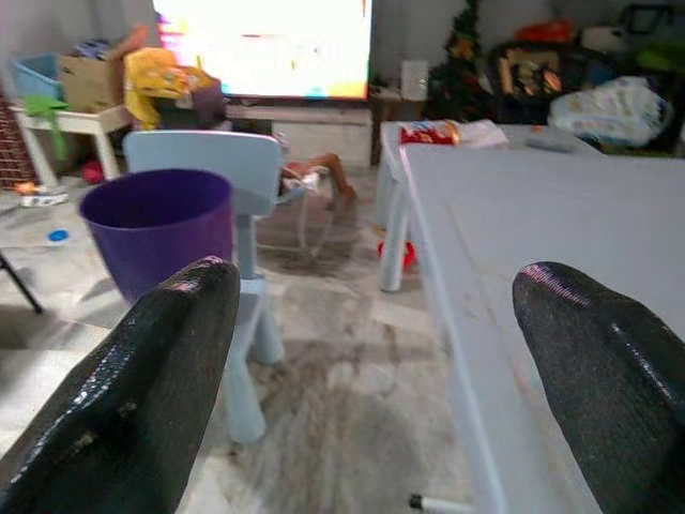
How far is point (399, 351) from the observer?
1.271m

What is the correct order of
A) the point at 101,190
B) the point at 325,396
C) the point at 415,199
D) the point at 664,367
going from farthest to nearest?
1. the point at 325,396
2. the point at 101,190
3. the point at 415,199
4. the point at 664,367

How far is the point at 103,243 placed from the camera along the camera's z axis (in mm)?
750

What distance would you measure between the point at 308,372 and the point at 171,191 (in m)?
0.602

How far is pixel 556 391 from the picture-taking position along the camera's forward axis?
88mm

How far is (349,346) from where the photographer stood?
1.286 m

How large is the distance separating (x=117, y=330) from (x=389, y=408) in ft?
3.644

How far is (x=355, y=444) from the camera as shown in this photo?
3.325 ft

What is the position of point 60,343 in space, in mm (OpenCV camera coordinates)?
(-839, 275, 1296)

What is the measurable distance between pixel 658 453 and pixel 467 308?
259mm

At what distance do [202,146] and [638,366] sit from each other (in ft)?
3.329

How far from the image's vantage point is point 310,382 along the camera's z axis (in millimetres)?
1166

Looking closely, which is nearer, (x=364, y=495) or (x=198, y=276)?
(x=198, y=276)

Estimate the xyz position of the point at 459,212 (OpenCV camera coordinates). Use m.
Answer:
(0.124, -0.041, 0.456)

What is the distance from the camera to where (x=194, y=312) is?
0.074 meters

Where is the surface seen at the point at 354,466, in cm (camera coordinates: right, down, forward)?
(3.0, 48.0, 96.8)

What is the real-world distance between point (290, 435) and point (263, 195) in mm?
569

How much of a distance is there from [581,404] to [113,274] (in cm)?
84.4

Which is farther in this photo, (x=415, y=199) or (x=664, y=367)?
(x=415, y=199)

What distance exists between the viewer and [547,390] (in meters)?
0.093

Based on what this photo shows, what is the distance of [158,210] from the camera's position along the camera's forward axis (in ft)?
3.046

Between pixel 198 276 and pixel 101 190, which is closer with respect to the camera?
pixel 198 276

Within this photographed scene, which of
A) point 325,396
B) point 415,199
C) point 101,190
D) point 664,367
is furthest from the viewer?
point 325,396
